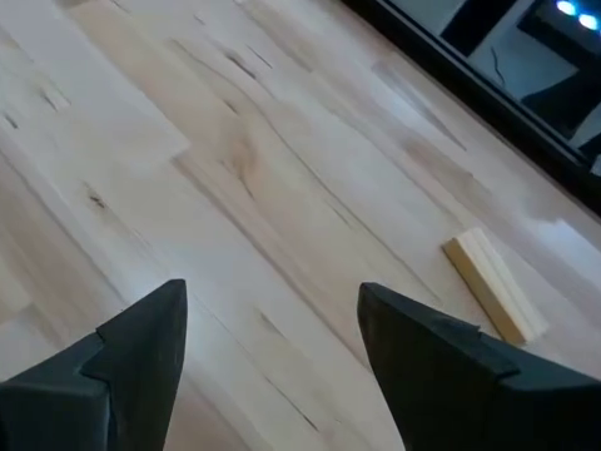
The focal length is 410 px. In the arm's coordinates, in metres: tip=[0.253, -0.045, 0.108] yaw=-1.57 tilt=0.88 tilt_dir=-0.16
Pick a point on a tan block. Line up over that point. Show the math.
Tan block: pixel (490, 301)
Going straight down, the gripper lands at: (218, 370)
Error right in the picture ≈ 0.172 m
Error up in the picture ≈ 0.048 m
Picture right, in the arm's axes = (cos(yaw), sin(yaw)) = (cos(-1.57), sin(-1.57)) = (0.001, -1.000)
Picture up, in the arm's axes = (-sin(yaw), cos(yaw)) = (1.000, 0.001)
Move = error right · picture right + error up · picture up = 0.172 · (0.001, -1.000) + 0.048 · (1.000, 0.001) = (0.048, -0.172) m
New position = tip + move = (0.253, -0.045) + (0.048, -0.172) = (0.301, -0.217) m
Distance to move = √(0.048² + (-0.172)²) = 0.179 m
Already lined up (within 0.02 m)? 0.179 ≥ 0.02, so no
